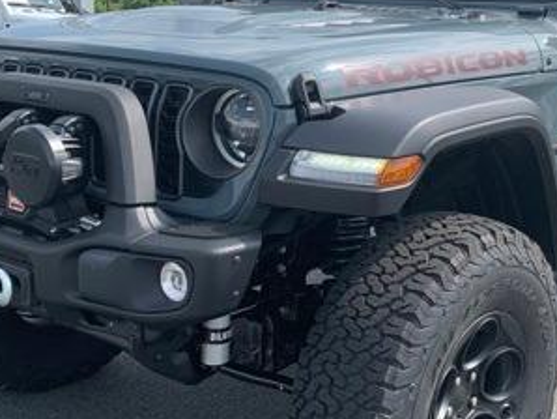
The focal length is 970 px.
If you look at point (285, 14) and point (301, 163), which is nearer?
point (301, 163)

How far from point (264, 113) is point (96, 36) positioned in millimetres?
740

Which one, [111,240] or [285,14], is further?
[285,14]

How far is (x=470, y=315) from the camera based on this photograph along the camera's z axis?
2.41 meters

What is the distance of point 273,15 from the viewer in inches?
131

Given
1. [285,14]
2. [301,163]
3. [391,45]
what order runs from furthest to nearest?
[285,14], [391,45], [301,163]

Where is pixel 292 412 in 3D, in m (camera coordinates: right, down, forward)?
(0.03, 0.48, 2.33)

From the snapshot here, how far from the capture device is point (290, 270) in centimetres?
263

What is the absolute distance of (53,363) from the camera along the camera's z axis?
144 inches

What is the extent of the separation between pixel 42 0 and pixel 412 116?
47.4 ft

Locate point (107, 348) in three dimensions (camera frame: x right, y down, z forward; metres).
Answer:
(-0.64, 0.53, 3.78)

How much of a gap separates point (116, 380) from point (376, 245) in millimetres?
1749

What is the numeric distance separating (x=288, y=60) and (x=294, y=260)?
56 cm

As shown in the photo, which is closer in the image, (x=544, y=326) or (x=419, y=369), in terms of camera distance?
(x=419, y=369)

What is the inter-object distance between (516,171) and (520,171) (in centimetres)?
1

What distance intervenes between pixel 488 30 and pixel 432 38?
29cm

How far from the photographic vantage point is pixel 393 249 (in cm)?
241

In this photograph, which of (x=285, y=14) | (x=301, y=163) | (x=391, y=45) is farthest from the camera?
(x=285, y=14)

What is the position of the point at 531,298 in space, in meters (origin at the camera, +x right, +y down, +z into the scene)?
(0.69, 0.24, 2.60)

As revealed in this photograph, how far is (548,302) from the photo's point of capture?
8.73 feet

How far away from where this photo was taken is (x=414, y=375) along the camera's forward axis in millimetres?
2246

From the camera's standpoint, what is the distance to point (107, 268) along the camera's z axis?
2.29 meters

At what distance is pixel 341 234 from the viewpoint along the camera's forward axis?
2.70m
